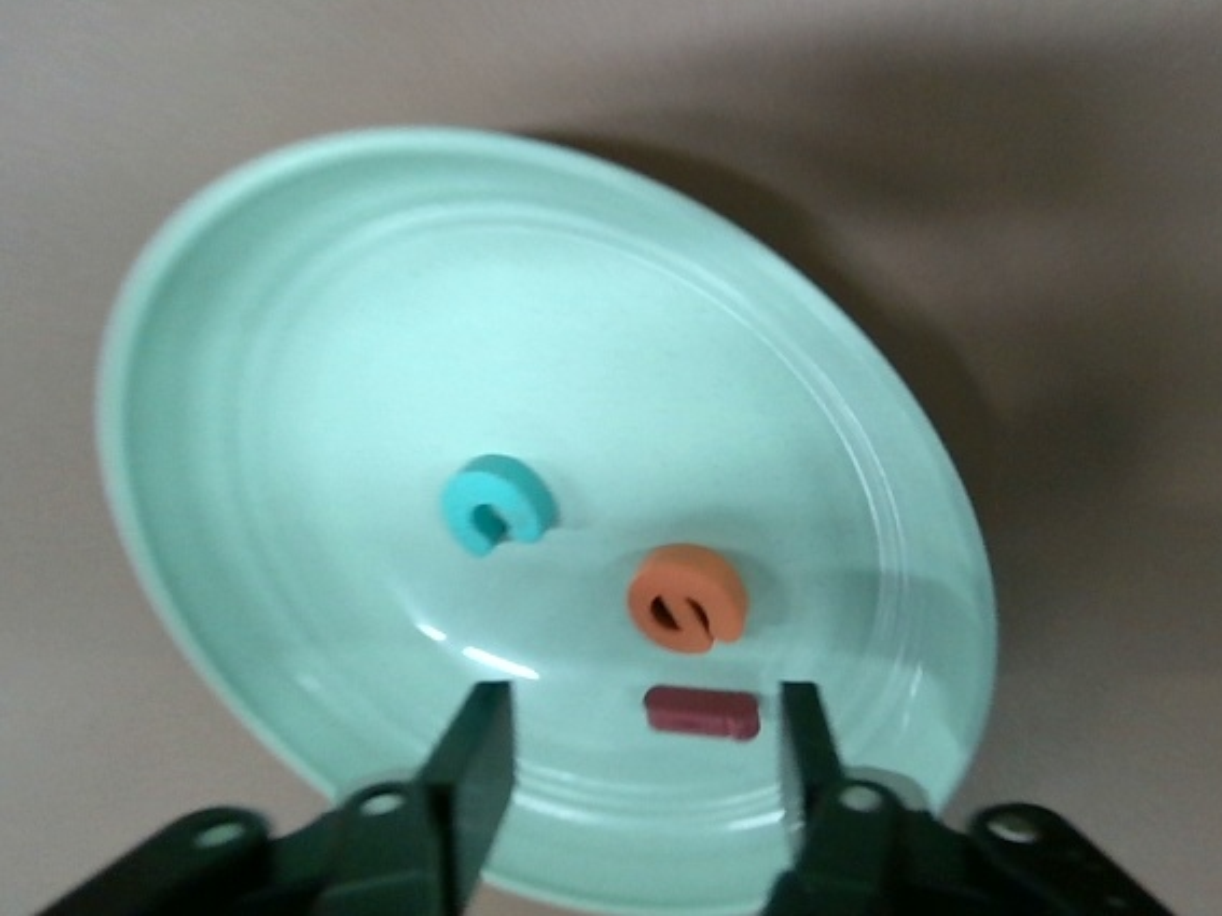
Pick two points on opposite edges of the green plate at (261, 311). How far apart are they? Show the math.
Actual size: about 19.1 cm
Edges: (123, 288), (975, 751)
Size in pixels = sqrt((975 - 123)^2 + (751 - 288)^2) = 970 px
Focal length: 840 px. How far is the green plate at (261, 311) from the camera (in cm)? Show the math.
Depth = focal length * actual size / size in pixels = 840 * 19.1 / 970 = 16.5 cm
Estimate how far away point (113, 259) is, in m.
0.19
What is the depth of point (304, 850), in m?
0.11
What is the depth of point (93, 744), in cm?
28.8
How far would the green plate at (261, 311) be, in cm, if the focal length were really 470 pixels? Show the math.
Depth = focal length * actual size / size in pixels = 470 * 19.1 / 970 = 9.3 cm
